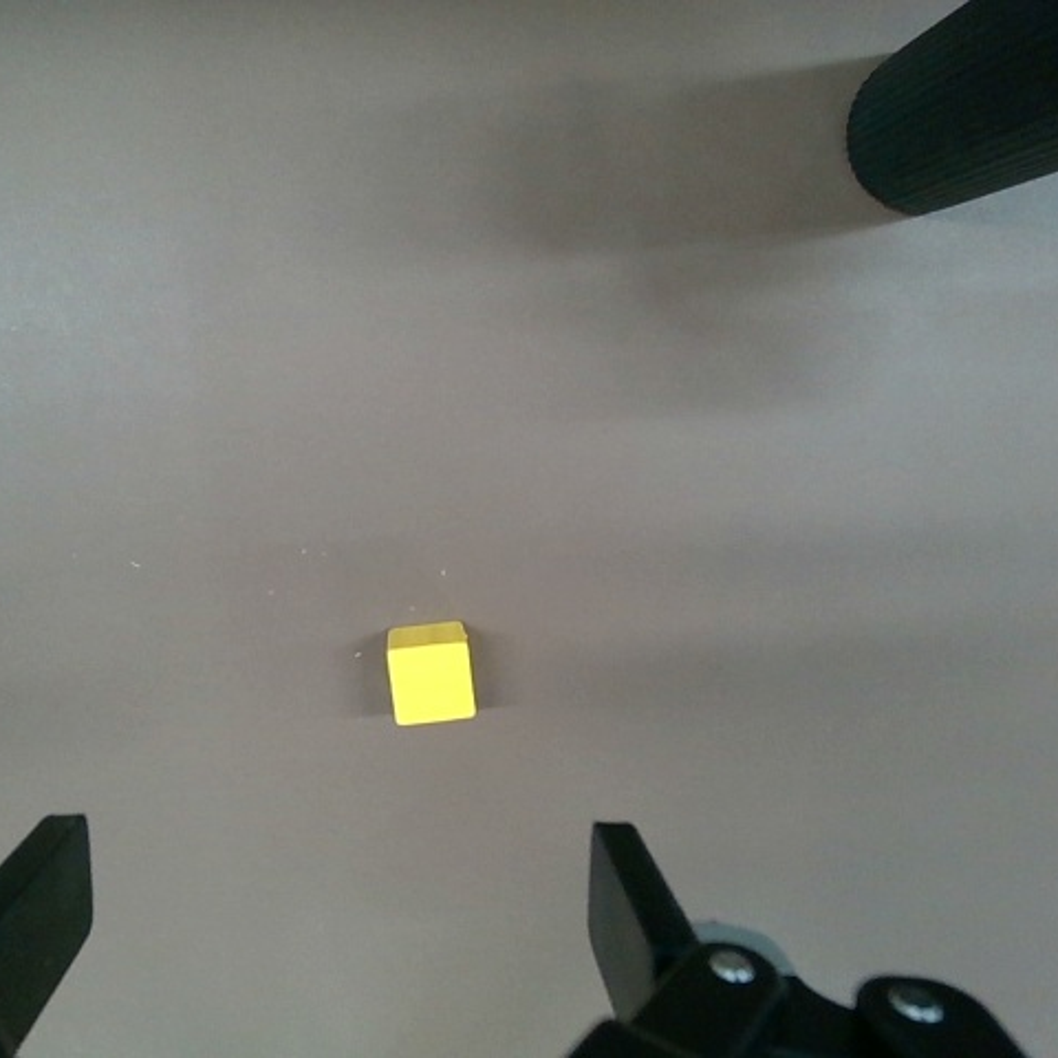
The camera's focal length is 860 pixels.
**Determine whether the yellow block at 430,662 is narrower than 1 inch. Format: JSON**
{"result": false}

